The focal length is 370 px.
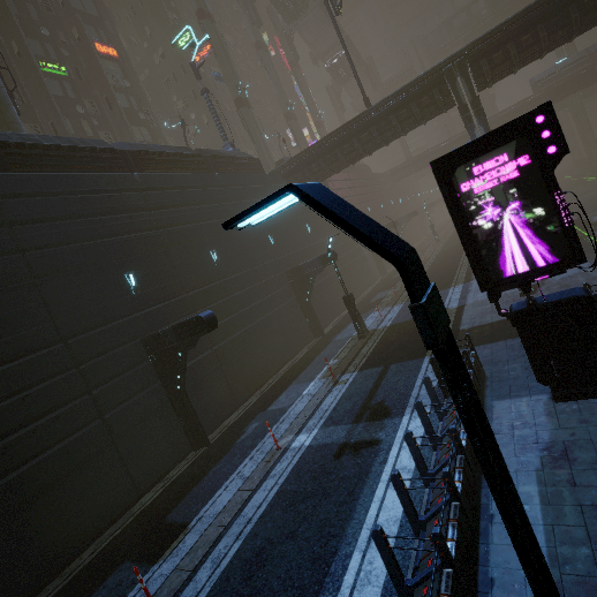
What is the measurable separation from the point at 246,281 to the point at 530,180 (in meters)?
14.9

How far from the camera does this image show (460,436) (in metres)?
7.63

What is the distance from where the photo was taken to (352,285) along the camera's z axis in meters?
33.6

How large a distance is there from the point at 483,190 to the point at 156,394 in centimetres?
1250

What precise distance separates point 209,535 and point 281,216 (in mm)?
21063

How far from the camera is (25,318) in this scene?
36.2 feet

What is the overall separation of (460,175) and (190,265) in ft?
42.3

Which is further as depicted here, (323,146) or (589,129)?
(589,129)

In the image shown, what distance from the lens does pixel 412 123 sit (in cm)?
2423

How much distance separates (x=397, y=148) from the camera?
8093 centimetres

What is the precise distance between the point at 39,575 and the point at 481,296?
1987 centimetres

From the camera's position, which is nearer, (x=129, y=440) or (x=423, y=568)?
(x=423, y=568)

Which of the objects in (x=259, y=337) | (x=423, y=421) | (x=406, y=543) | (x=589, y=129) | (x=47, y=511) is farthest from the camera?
(x=589, y=129)

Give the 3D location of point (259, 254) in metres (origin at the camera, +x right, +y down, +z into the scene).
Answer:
(-2.47, -2.78, 22.98)

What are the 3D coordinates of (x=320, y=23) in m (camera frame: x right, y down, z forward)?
(3.03, -38.81, 52.54)

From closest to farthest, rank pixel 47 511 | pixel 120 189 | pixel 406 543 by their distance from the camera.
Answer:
pixel 406 543 → pixel 47 511 → pixel 120 189

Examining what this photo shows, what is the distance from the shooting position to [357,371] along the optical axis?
15.6 metres

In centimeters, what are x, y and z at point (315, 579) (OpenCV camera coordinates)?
(28, 496, 655)

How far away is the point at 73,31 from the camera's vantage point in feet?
96.8

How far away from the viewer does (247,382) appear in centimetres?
1852

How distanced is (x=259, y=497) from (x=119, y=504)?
18.2 ft

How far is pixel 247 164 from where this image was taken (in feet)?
85.2

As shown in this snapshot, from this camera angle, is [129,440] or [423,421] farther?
[129,440]
